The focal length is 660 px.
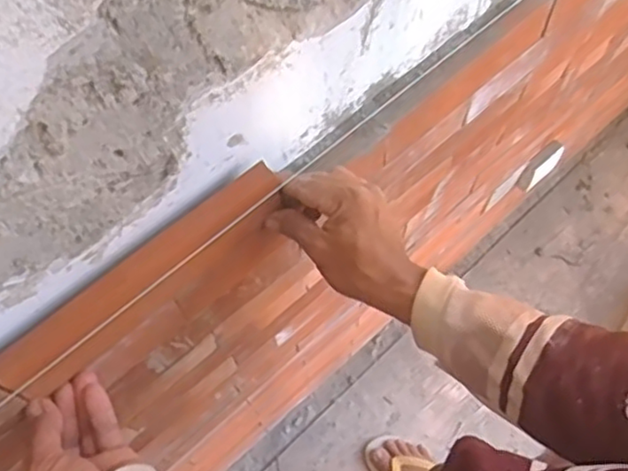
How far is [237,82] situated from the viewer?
42.5cm

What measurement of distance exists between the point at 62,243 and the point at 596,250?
1.362 m

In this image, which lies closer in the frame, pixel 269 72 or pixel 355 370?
pixel 269 72

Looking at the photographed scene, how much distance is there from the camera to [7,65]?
0.294 m

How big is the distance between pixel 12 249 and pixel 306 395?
1.074 m

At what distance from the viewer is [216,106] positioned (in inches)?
16.86

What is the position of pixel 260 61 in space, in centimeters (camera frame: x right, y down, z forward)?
(-3.4, -11.2, 42.7)

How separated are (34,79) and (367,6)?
0.808 feet

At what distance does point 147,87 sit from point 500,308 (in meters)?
0.280

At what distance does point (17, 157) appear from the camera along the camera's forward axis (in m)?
0.343

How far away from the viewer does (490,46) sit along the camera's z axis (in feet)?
2.078

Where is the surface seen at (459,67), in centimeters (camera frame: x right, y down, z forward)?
(13.7, -15.8, 61.6)

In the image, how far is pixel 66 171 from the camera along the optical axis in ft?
1.234

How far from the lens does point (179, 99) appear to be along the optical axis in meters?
0.399

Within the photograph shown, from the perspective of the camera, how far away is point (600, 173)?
5.195 feet

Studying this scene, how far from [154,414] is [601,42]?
76.2cm

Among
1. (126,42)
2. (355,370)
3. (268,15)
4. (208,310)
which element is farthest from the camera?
(355,370)

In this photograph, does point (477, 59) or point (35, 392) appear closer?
point (35, 392)

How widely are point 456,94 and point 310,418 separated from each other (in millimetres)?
912

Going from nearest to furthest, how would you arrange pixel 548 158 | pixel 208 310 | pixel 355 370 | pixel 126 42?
pixel 126 42
pixel 208 310
pixel 548 158
pixel 355 370

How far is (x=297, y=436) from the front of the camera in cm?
136.6

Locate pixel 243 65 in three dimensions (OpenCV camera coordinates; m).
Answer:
(-0.044, -0.106, 0.417)

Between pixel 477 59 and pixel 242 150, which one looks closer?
pixel 242 150
